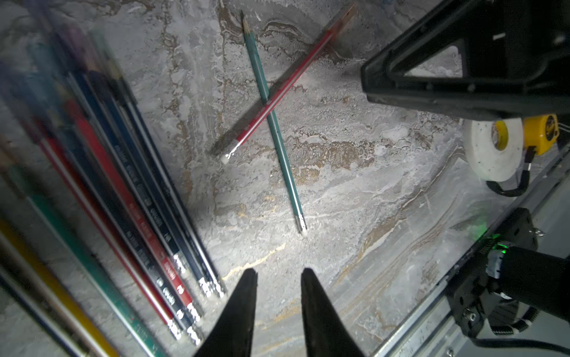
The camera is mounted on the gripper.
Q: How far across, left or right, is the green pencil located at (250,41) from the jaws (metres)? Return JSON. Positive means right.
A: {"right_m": -0.025}
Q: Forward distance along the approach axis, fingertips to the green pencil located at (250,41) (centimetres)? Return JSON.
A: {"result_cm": 13.2}
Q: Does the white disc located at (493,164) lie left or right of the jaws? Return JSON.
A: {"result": "right"}
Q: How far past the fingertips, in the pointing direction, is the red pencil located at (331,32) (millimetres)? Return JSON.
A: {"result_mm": 169}
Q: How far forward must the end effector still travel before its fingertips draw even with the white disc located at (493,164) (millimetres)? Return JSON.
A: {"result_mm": 182}
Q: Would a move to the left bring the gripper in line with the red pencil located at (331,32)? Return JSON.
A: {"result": false}
